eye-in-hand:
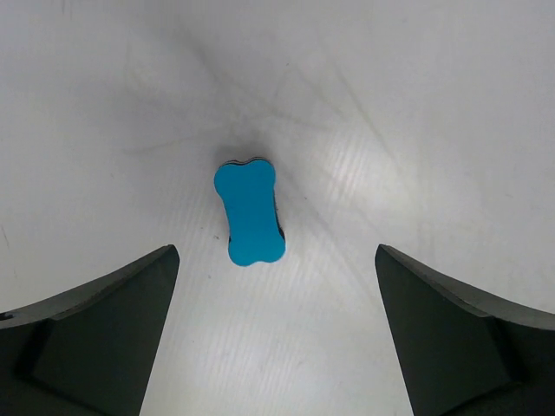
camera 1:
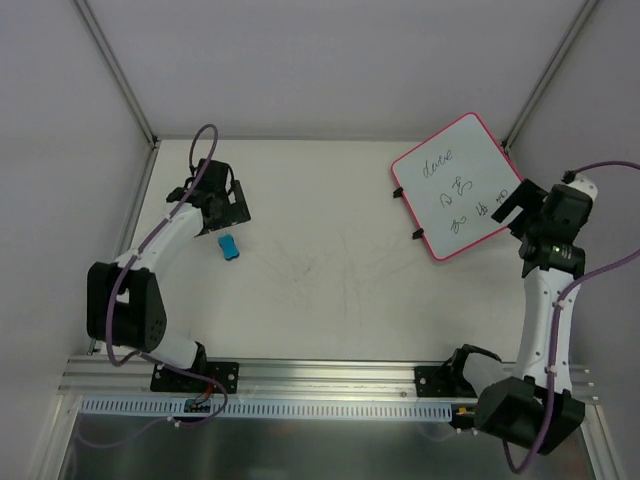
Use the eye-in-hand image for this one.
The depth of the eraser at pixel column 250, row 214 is 9.0 inches.
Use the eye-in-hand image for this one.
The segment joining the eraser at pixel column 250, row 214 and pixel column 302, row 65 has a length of 4.0 inches.
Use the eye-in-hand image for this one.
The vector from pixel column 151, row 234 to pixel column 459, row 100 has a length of 9.3 inches.
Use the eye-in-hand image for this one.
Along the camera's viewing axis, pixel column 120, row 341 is 3.8 inches out.
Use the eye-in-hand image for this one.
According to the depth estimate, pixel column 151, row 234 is 9.7 inches from the camera.
